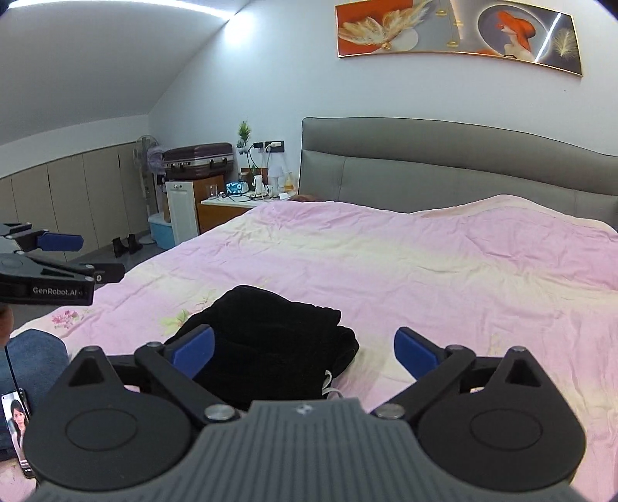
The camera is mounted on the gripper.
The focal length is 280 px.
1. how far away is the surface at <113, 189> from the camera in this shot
About 249.0 cm.
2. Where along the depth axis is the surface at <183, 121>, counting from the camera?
About 238.7 cm.
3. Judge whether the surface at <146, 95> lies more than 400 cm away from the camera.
No.
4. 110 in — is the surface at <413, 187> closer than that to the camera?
Yes.
